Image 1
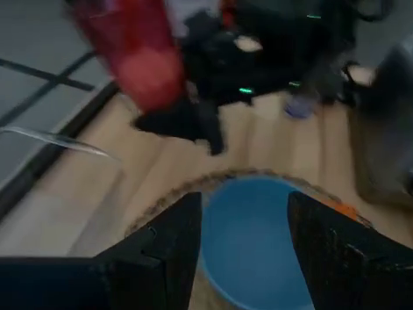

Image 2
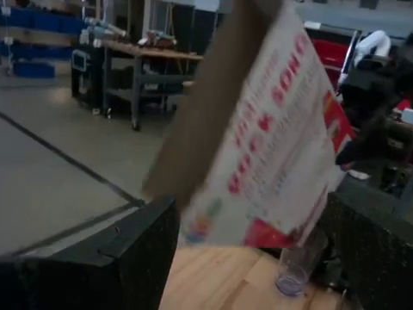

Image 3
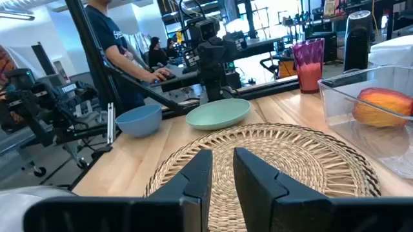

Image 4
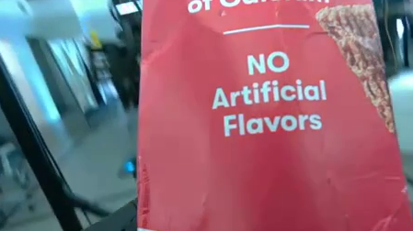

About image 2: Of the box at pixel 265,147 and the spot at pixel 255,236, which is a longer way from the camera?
the spot at pixel 255,236
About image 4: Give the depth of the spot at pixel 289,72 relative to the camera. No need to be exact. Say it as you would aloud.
six centimetres
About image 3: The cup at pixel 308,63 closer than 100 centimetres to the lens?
yes
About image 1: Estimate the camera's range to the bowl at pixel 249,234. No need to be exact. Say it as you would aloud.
thirty-five centimetres
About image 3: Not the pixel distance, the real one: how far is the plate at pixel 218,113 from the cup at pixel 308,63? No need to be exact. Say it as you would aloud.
thirty-two centimetres
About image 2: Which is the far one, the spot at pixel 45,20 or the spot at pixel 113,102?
the spot at pixel 45,20
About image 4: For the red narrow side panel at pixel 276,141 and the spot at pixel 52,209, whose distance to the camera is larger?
the spot at pixel 52,209
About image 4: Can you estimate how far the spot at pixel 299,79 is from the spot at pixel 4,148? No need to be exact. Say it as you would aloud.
four hundred nine centimetres
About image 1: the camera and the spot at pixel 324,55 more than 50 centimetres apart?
no
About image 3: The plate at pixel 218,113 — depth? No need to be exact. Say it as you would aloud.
sixty-seven centimetres
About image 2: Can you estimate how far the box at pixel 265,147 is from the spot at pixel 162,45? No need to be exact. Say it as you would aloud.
four hundred thirty-eight centimetres
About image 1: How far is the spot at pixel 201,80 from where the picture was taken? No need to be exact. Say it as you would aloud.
thirty centimetres
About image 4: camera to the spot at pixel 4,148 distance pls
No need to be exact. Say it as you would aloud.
three hundred forty-seven centimetres
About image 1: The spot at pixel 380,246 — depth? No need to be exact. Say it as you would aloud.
six centimetres
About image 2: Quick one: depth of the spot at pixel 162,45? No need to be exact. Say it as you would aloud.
four hundred twenty-four centimetres
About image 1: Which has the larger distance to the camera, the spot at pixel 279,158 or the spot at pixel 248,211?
the spot at pixel 279,158
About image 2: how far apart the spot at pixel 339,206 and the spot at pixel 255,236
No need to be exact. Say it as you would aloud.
twenty-two centimetres
